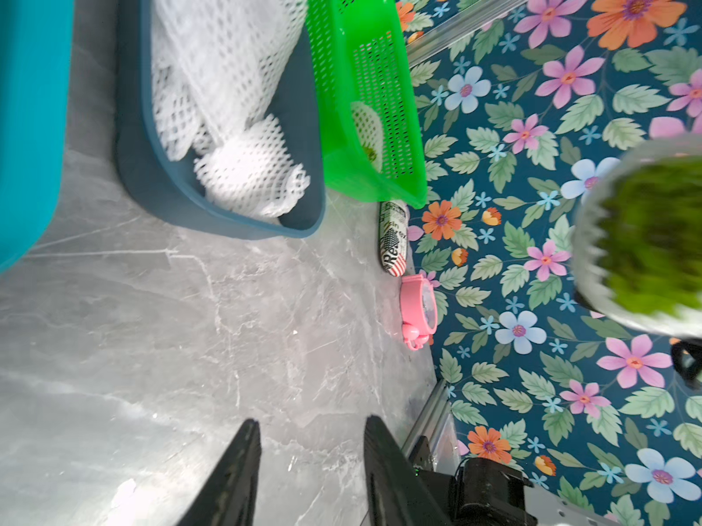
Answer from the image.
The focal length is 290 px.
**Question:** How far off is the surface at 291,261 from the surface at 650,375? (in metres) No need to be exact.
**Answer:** 0.68m or so.

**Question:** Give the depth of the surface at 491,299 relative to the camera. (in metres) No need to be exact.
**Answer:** Its depth is about 0.69m.

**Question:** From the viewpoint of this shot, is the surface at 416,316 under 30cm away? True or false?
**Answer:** false

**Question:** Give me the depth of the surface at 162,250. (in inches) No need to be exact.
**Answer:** It's about 8in away.

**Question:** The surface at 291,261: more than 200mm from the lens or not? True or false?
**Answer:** true

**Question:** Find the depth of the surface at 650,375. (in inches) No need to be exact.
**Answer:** That's 23in.

